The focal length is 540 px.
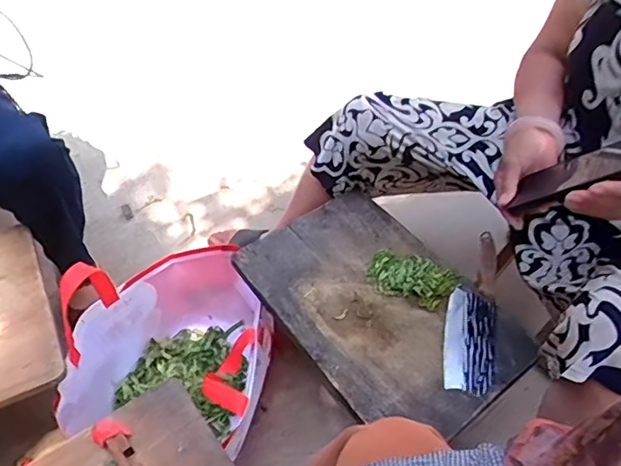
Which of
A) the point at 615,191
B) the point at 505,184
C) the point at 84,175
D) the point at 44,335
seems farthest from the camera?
the point at 84,175

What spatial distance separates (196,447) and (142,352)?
535 millimetres

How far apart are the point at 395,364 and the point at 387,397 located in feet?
0.18

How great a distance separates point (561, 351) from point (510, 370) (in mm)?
136

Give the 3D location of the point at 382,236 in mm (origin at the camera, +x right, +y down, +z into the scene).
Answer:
(130, 7, 973)

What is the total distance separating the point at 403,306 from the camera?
86.6cm

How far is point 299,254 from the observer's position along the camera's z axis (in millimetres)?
958

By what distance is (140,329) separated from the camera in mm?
1073

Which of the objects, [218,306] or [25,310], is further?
[218,306]

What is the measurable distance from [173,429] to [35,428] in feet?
1.86

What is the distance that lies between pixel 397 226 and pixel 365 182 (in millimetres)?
117

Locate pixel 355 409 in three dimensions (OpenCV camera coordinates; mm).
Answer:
(63, 248, 754)

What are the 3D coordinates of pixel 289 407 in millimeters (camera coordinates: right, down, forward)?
(-42, 342, 1052)

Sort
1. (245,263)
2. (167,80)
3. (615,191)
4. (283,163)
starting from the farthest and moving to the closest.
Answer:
(167,80) → (283,163) → (245,263) → (615,191)

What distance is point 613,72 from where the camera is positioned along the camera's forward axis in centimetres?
70.4

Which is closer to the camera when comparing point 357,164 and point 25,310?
point 25,310

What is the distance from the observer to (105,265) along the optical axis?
1.31 metres

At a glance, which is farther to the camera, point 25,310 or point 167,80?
point 167,80

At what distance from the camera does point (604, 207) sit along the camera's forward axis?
62.6cm

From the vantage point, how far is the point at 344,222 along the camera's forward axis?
100.4cm

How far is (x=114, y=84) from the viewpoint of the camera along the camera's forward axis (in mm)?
2021

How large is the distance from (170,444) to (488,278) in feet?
1.86

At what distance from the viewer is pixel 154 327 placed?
1113 mm
